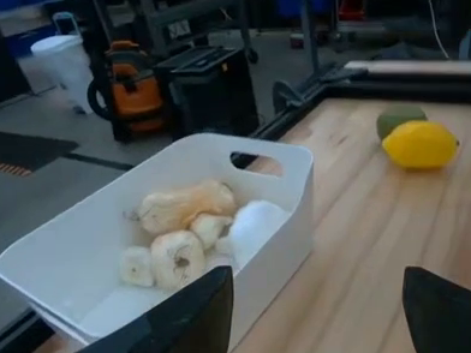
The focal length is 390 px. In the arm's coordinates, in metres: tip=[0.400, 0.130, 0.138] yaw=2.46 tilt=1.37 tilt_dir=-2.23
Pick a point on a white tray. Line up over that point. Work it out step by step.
White tray: pixel (262, 257)
Spot straight below the gripper: below the picture
Gap right in the picture ≈ -0.036 m
Gap up in the picture ≈ 0.118 m
Picture right, in the arm's axes = (cos(yaw), sin(yaw)) = (cos(2.46), sin(2.46)) = (-0.777, 0.630)
Picture up, in the arm's axes = (-sin(yaw), cos(yaw)) = (-0.630, -0.777)
Move = gap right · picture right + gap up · picture up = -0.036 · (-0.777, 0.630) + 0.118 · (-0.630, -0.777) = (-0.046, -0.114) m
Goal = tip + move = (0.400, 0.130) + (-0.046, -0.114) = (0.354, 0.016) m
Length of the move = √((-0.046)² + (-0.114)²) = 0.123 m
Lined up before the move (within 0.02 m)? 0.123 ≥ 0.02, so no
